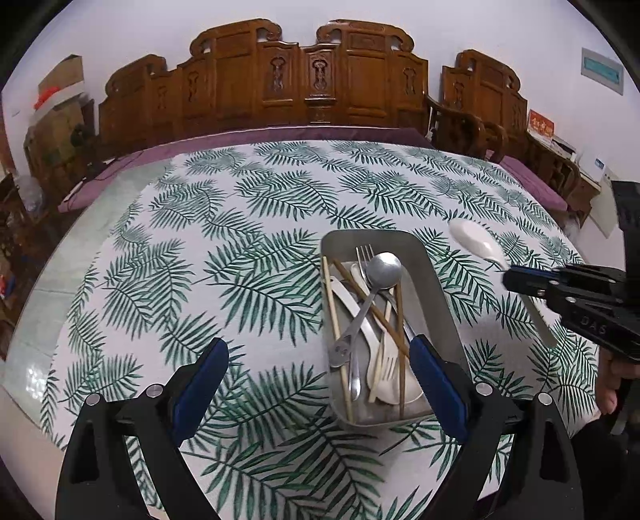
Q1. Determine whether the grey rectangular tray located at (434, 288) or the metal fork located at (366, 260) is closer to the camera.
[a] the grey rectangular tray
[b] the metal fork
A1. [a] the grey rectangular tray

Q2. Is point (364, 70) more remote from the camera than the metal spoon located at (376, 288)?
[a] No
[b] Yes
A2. [b] Yes

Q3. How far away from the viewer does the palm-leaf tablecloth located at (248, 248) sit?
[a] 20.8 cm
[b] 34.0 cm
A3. [b] 34.0 cm

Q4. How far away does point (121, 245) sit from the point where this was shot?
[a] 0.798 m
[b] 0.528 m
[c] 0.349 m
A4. [c] 0.349 m

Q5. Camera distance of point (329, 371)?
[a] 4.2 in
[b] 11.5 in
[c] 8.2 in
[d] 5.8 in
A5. [c] 8.2 in

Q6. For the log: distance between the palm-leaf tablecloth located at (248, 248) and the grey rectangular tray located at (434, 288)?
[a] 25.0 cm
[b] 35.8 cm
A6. [a] 25.0 cm

